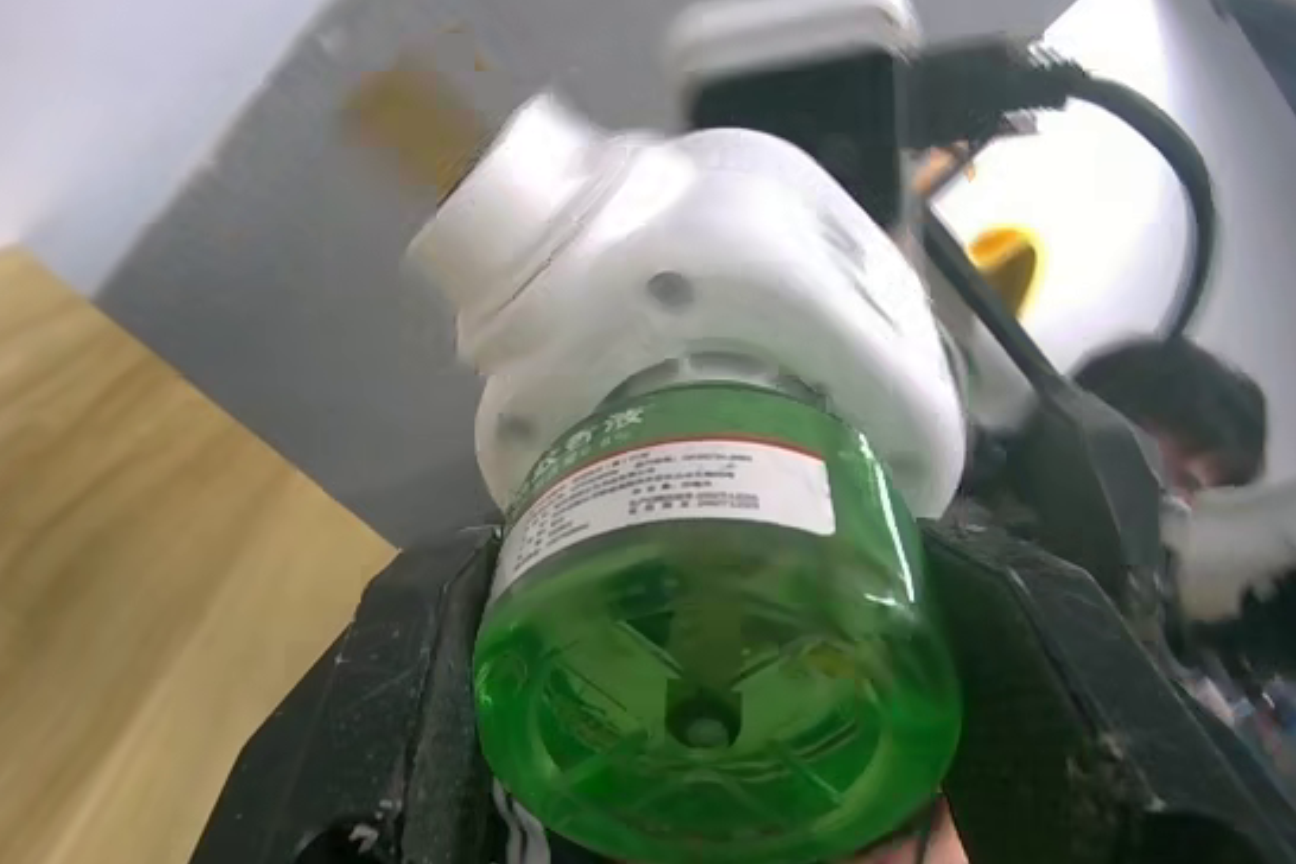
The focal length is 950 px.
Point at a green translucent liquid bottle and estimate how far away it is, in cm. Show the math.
Pixel: (713, 677)
Opposite edges: (475, 663), (926, 599)
Apparent size = √((926 - 475)² + (663 - 599)²) = 456 px
Actual size ≈ 3.8 cm
Depth = focal length · actual size / apparent size = 950 · 3.8 / 456 = 7.9 cm
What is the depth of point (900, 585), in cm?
7.7
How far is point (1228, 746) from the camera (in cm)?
6.2
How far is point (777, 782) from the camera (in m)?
0.087
